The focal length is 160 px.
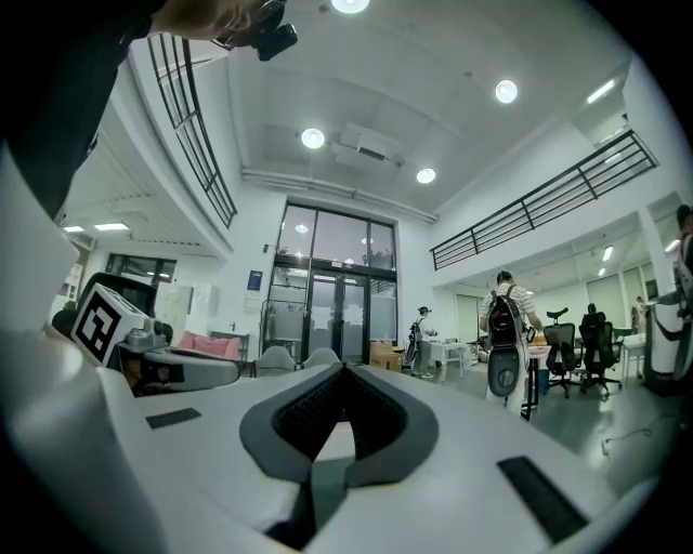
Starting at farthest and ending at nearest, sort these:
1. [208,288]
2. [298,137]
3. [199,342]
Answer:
[298,137] > [208,288] > [199,342]

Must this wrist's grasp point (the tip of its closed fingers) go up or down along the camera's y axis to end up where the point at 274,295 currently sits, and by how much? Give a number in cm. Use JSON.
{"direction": "down", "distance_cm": 26.6}

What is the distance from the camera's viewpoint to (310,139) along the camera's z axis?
9.331 feet

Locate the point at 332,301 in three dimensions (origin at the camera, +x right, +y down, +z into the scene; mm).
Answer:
(-349, 482, 4105)

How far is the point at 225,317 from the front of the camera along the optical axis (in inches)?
117.25

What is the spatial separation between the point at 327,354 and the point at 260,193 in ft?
14.000

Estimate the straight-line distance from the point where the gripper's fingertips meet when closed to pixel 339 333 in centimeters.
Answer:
408.3

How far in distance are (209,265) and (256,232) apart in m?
1.334

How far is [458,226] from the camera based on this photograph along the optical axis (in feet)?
13.423

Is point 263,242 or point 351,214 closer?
point 263,242

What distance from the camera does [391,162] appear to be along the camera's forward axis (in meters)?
4.018

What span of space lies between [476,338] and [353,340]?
5141 millimetres

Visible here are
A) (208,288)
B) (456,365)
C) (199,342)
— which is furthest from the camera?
(456,365)

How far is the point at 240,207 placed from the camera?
3507 millimetres

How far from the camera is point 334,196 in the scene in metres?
4.365

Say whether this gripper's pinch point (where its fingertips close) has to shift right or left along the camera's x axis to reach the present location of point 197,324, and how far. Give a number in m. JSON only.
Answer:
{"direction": "left", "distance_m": 2.887}

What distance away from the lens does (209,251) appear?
2.880 metres

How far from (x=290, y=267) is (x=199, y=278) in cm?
214.5

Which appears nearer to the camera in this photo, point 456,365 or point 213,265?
point 213,265

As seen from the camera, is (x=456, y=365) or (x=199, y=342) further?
(x=456, y=365)

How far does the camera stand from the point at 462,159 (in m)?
3.343

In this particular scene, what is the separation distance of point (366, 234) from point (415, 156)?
8.865 ft

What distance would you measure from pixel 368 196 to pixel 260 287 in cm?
374.0

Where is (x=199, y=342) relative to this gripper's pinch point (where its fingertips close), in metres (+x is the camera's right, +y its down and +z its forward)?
(-1.503, 0.565, 1.180)

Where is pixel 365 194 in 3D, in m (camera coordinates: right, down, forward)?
(0.528, -2.495, 4.271)

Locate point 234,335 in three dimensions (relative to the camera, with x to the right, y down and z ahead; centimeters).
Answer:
(-229.4, 109.6, 287.4)

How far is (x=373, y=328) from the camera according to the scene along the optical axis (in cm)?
428.4
